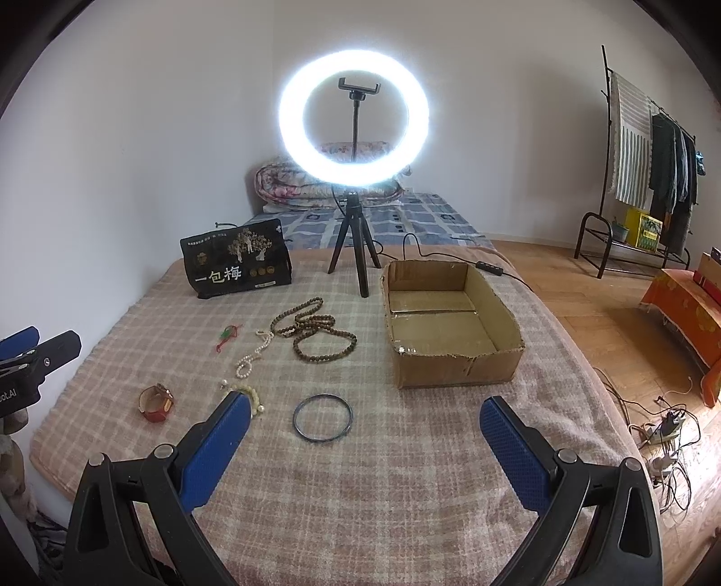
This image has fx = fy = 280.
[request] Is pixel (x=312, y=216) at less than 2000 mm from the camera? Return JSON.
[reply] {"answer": true}
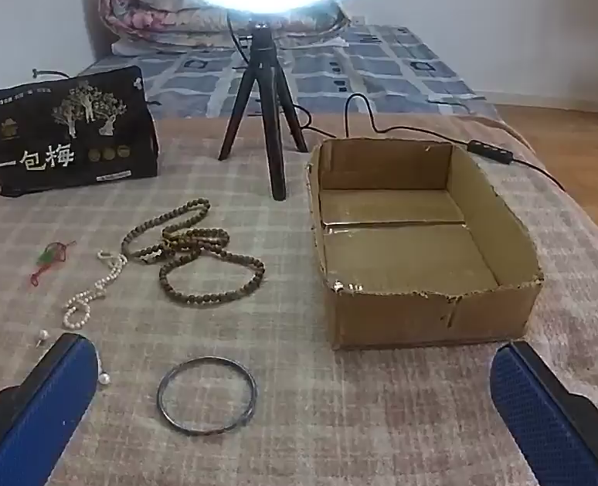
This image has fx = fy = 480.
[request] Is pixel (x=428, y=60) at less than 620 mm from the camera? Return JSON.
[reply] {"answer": false}
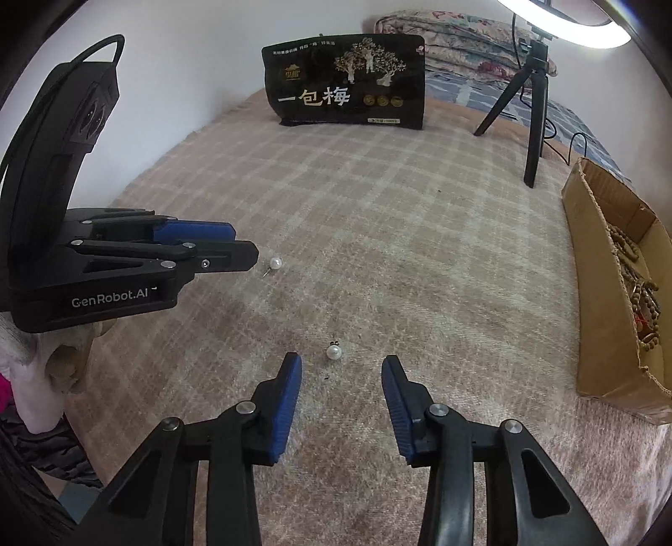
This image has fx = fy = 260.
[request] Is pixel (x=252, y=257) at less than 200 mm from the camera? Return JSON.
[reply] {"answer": true}
